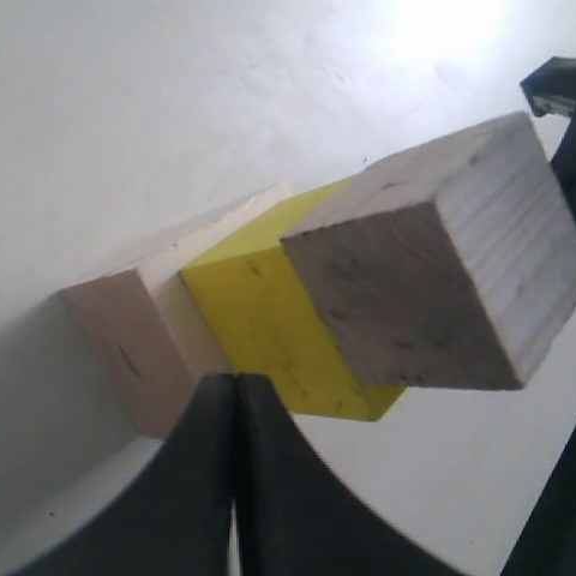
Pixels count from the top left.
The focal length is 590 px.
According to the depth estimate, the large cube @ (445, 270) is 12.9 centimeters from the camera.
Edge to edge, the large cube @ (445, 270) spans 6.7 centimeters.
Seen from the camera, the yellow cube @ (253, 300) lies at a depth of 18.8 centimeters.
